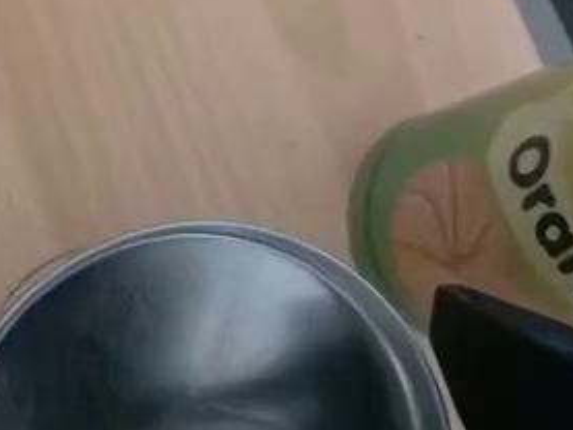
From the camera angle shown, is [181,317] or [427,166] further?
[427,166]

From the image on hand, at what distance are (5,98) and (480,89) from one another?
147 millimetres

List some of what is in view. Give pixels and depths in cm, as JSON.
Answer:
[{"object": "can", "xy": [195, 408], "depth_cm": 8.9}]

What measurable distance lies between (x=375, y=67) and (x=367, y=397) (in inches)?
5.39

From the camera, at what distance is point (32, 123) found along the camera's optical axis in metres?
0.173

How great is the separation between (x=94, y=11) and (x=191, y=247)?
0.117 metres

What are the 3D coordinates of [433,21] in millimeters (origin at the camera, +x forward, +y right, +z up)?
(224, 45, 61)

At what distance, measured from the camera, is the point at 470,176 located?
0.516ft

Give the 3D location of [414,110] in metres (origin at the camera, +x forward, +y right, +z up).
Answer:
(0.218, 0.038, 0.032)

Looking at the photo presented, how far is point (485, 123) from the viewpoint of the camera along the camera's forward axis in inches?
6.40

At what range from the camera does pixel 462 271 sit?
16.2 centimetres

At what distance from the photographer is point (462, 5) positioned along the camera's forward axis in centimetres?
22.9

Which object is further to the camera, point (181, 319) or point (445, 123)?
point (445, 123)

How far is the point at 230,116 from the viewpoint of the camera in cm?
19.5

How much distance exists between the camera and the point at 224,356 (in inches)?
3.62

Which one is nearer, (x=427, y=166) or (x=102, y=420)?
(x=102, y=420)

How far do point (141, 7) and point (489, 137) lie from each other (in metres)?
0.099

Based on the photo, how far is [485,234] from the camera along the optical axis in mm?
152
